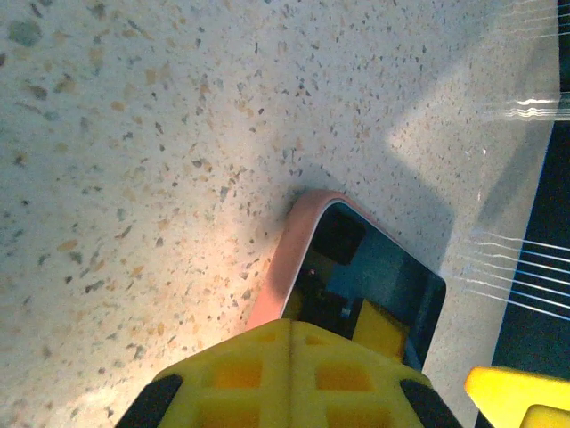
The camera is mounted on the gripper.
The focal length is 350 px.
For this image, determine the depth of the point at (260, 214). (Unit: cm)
11 centimeters
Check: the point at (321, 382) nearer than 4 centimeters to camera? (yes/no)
no
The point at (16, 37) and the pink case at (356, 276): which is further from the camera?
the pink case at (356, 276)
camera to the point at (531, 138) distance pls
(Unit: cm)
45 centimeters
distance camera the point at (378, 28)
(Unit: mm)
142 millimeters
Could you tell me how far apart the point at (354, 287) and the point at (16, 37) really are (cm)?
13 centimeters
